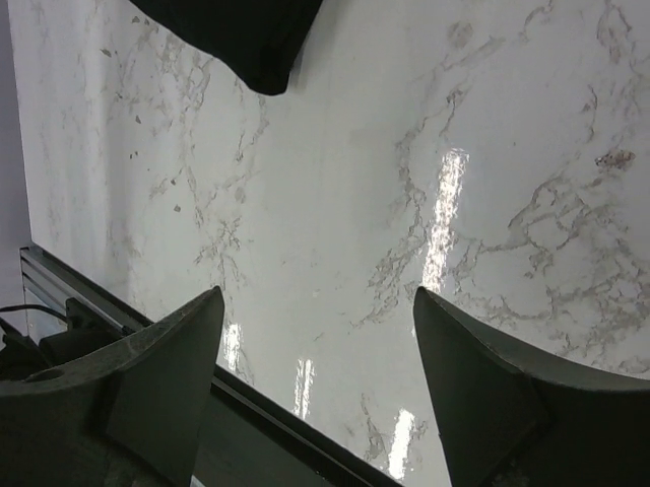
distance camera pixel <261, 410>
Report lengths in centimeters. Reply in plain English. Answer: Pixel <261, 410> has a depth from the camera of 35.0 cm.
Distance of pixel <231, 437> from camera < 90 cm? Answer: yes
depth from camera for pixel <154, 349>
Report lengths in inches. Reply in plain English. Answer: From the viewpoint of this photo, pixel <154, 349> is 3.5 in away.
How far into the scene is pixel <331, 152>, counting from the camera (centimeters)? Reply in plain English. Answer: Along the camera's viewing axis, pixel <331, 152> is 26.1 cm out.
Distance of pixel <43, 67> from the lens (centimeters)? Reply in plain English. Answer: In camera coordinates, pixel <43, 67> has a depth of 51.9 cm.
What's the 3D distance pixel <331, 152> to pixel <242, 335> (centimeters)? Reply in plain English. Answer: The distance separating pixel <331, 152> and pixel <242, 335> is roughly 18.2 cm.
